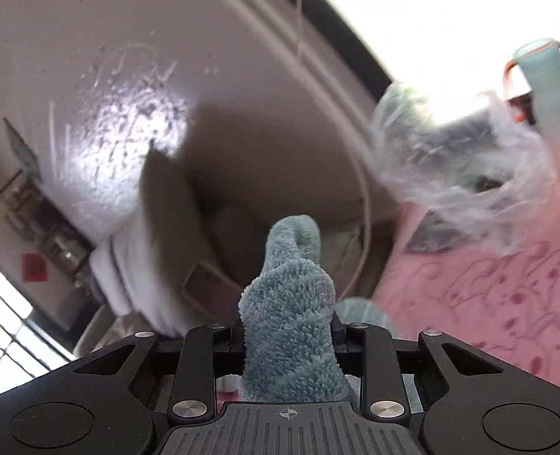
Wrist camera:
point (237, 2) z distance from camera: 16.3 inches
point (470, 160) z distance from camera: 12.5 inches
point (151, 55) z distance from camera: 21.9 inches
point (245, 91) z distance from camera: 20.4 inches
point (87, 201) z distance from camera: 51.2 inches
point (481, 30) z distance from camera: 14.3 inches
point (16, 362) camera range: 84.3 inches
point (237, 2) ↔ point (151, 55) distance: 9.2 inches
